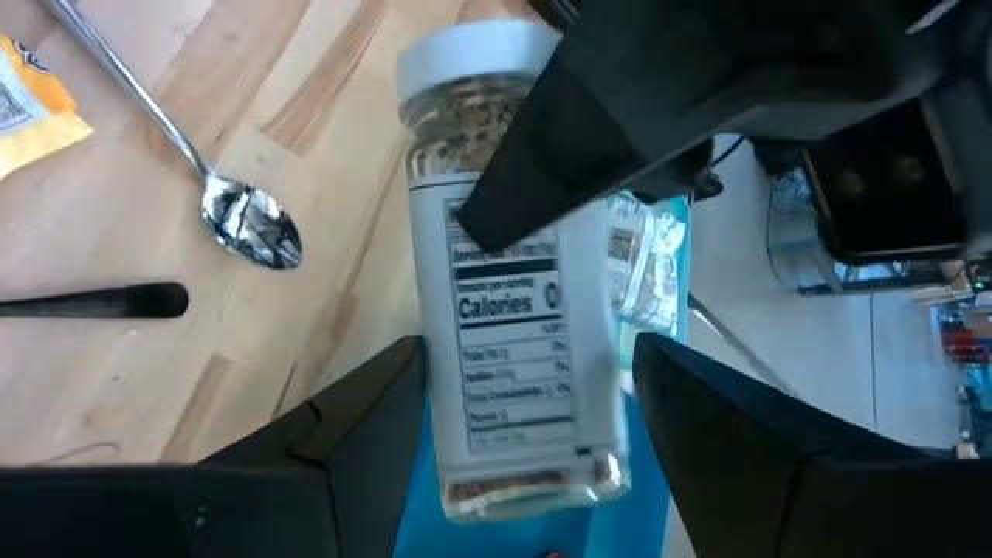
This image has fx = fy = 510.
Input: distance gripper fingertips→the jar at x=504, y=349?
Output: 9 mm
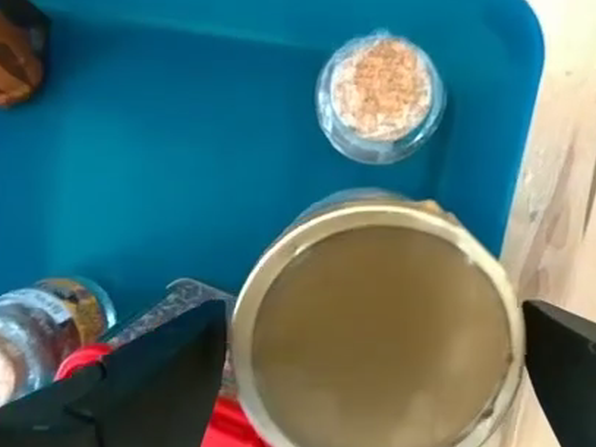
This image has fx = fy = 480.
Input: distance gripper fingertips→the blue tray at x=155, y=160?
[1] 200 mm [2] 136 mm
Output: [2] 136 mm
